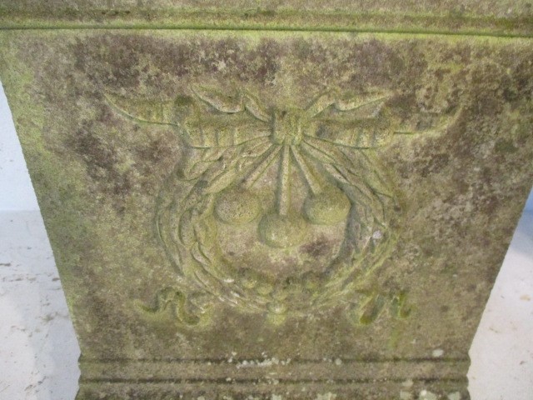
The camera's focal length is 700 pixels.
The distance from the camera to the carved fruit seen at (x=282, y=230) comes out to 21 inches.
